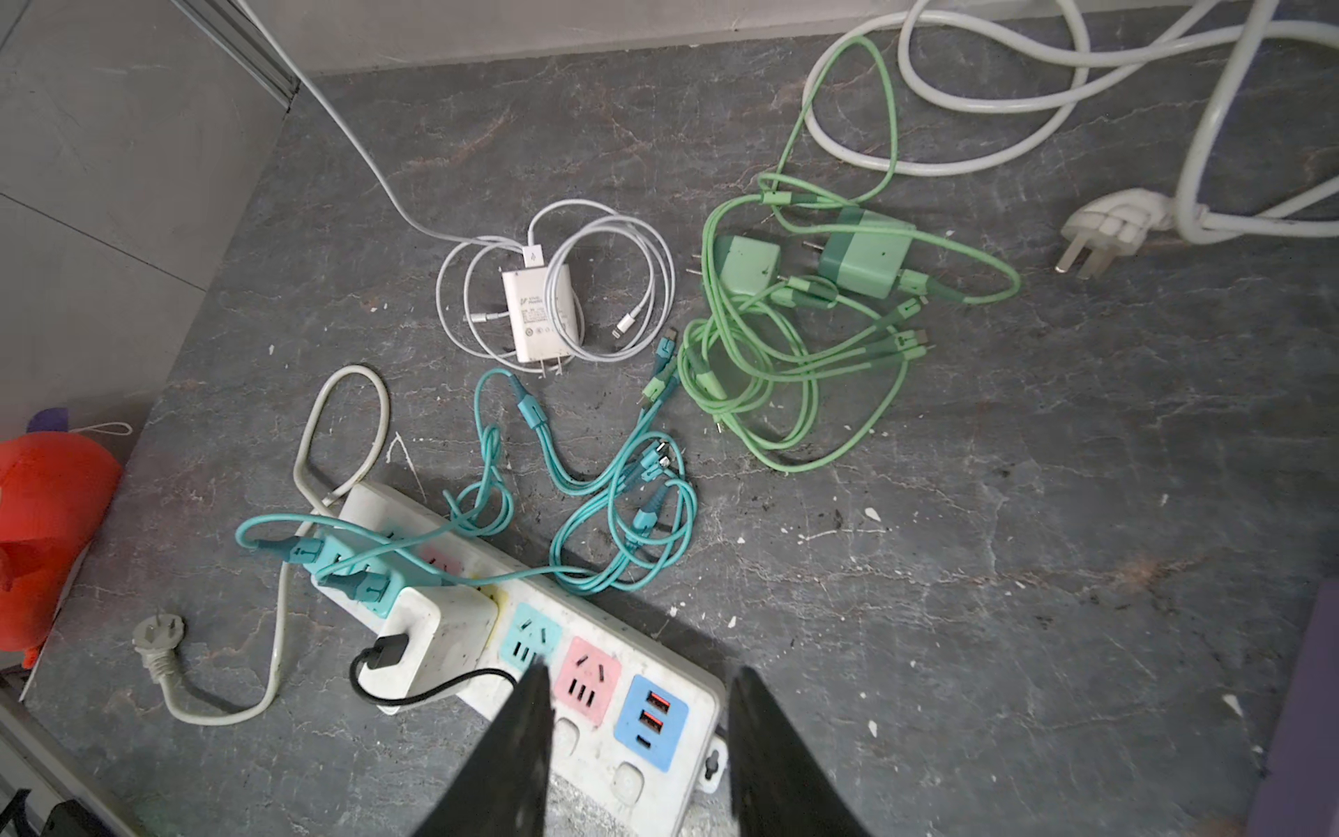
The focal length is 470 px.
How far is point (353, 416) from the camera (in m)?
0.42
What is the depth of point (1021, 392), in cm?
26.6
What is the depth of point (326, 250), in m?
0.49
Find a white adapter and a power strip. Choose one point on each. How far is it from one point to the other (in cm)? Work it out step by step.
White adapter: pixel (537, 338), depth ≈ 34.4 cm
Power strip: pixel (639, 748), depth ≈ 25.2 cm
Offset in the image plane ≈ 23.4 cm
Depth offset = 34.4 − 25.2 = 9.2 cm
Distance = √(offset in the image plane² + depth offset²) = √(23.4² + 9.2²) = 25.1 cm
